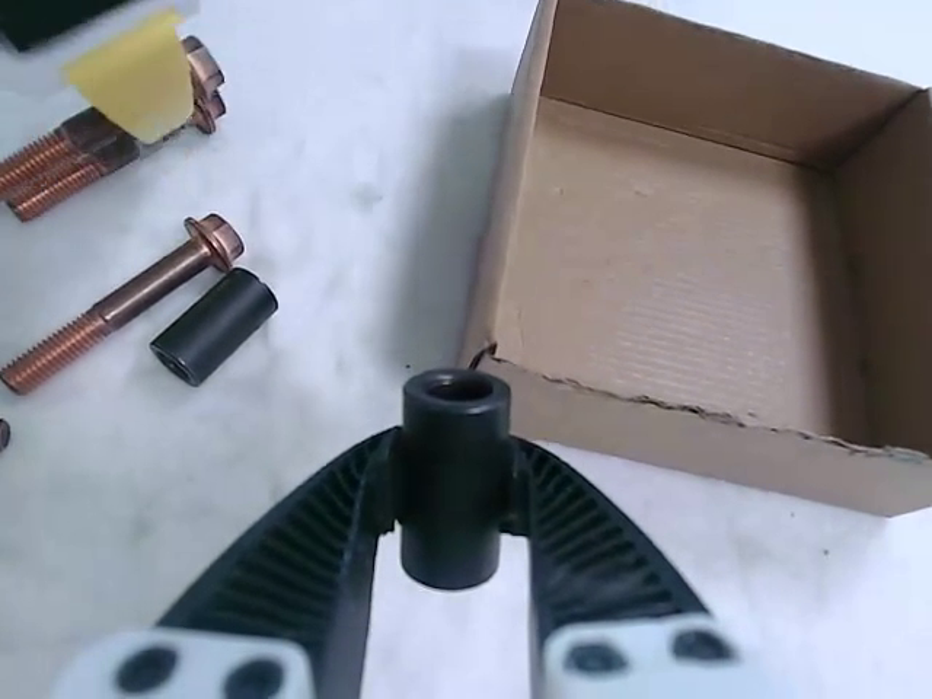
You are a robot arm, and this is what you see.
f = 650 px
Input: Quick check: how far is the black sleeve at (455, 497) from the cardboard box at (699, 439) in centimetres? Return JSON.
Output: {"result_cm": 9.4}
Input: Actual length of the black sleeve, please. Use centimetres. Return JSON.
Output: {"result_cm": 4.3}
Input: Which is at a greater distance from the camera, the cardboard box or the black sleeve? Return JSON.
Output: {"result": "cardboard box"}
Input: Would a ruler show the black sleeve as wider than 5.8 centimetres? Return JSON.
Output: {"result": false}
